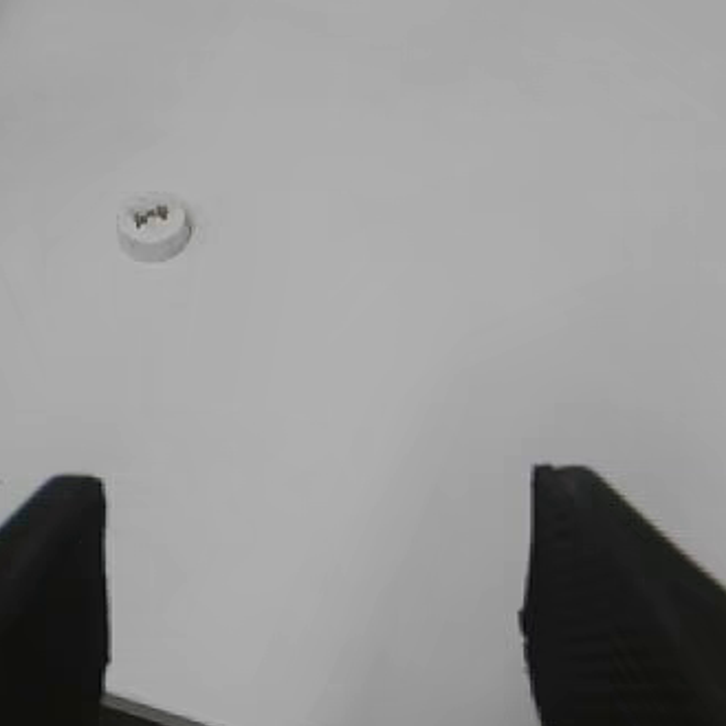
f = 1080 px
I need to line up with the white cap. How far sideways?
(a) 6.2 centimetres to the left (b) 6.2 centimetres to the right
a

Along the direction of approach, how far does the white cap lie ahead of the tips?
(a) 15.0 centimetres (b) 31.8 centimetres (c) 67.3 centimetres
b

